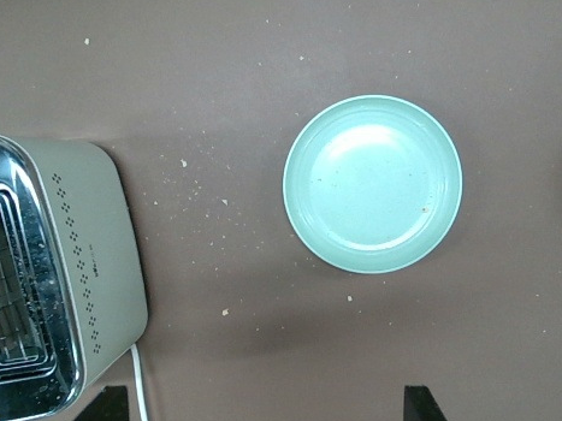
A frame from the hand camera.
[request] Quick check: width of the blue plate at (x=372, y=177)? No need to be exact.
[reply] 8 inches
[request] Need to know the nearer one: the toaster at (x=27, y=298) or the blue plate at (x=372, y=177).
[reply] the toaster
